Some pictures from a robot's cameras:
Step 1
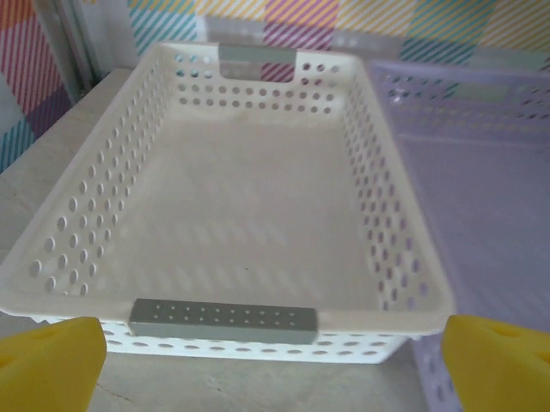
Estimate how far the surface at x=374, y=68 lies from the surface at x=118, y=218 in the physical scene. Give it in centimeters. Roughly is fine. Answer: 28
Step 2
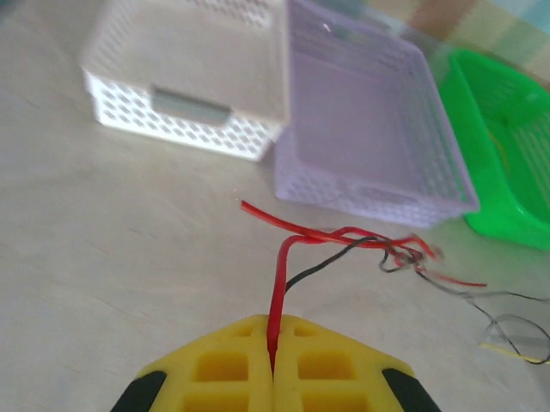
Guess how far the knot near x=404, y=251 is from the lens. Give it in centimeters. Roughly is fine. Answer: 45
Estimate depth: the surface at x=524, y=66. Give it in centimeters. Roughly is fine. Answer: 67
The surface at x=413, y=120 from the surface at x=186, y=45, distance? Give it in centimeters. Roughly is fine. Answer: 38
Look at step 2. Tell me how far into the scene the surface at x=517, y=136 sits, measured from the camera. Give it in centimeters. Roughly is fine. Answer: 68
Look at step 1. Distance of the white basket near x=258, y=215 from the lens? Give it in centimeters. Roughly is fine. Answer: 29
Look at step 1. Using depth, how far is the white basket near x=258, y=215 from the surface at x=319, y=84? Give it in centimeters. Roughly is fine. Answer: 17
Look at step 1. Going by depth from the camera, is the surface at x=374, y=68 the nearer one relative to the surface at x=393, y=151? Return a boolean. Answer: false
